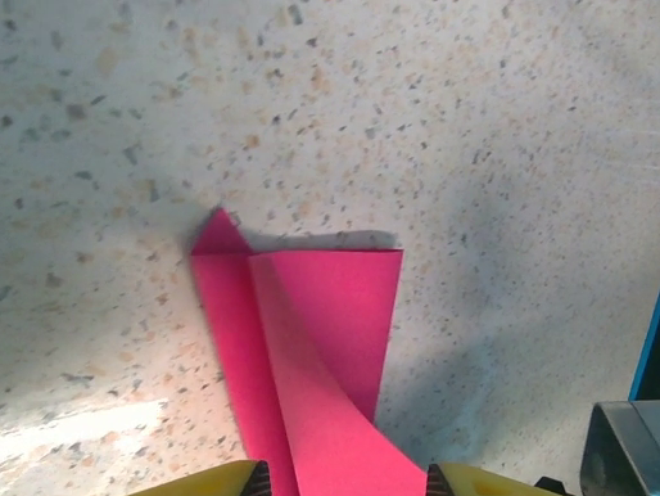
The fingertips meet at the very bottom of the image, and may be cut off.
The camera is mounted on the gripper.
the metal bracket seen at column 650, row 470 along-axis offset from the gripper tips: 2.9 centimeters
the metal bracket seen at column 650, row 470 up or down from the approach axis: Down
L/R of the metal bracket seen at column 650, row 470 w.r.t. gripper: Right
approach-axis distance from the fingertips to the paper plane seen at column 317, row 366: 5.8 centimeters
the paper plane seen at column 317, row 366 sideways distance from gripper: Left 0.9 centimeters
